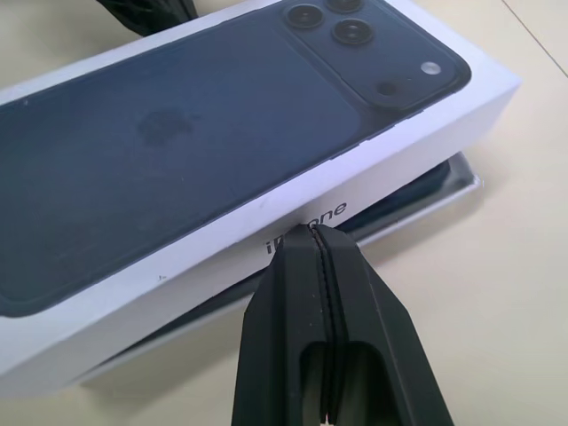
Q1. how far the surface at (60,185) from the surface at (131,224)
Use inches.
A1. 1.0

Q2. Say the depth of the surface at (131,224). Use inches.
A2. 3.4

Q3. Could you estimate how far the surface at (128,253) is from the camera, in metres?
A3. 0.083

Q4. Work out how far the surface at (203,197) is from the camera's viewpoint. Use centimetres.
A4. 9.1

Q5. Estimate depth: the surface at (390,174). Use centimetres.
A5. 10.6

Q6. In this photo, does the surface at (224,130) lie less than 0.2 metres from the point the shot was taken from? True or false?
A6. true

